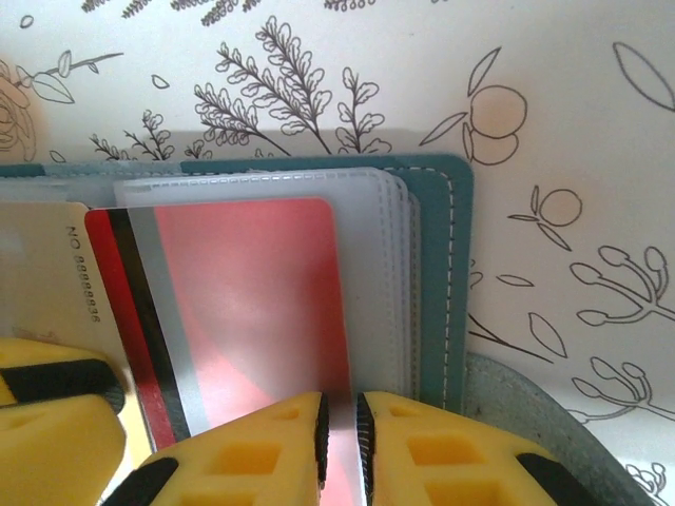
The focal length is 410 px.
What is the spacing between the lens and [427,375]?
8.5cm

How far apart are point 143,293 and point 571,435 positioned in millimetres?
90

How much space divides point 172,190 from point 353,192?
0.118 feet

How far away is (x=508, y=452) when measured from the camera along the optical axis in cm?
6.2

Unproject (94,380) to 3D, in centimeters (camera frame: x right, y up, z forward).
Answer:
(-6.1, -3.1, 10.0)

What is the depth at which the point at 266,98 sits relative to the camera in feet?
0.268

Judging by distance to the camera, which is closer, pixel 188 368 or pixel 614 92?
pixel 614 92

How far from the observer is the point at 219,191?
79mm

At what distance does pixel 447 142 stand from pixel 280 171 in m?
0.032

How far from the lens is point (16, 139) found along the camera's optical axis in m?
0.104

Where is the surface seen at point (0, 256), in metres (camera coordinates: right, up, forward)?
(-0.087, -0.001, 0.104)

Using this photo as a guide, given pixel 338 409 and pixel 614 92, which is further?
pixel 338 409

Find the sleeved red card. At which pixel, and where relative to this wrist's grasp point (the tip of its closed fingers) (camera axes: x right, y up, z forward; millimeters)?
[263,316], offset (-17, 22, -8)

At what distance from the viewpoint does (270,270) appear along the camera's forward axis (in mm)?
81

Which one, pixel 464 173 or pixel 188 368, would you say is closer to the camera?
pixel 464 173

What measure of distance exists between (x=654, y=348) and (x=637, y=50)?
0.172 ft

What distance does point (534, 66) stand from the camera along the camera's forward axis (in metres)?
0.067

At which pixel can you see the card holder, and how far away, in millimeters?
(447, 275), 77 millimeters

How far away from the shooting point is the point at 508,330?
8.3 centimetres
